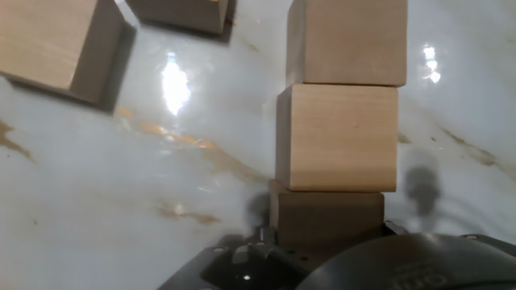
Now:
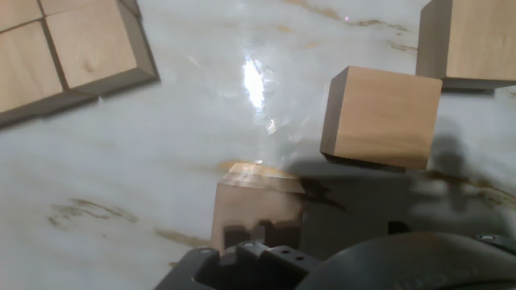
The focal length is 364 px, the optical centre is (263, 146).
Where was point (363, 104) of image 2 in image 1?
out of view
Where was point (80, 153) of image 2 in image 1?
out of view
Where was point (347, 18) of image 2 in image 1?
out of view
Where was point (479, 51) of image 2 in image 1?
out of view
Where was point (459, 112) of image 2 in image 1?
[193, 54]
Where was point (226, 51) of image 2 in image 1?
out of view
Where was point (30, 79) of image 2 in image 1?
out of view
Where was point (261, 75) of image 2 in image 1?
out of view
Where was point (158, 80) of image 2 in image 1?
out of view
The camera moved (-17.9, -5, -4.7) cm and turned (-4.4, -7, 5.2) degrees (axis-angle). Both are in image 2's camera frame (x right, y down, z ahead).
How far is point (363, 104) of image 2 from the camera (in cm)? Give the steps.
Same point in image 1: out of view, so can't triangulate
Depth by eye ≈ 23.1 cm
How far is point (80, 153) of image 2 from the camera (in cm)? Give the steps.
Same point in image 1: out of view, so can't triangulate
Depth by eye ≈ 28.7 cm
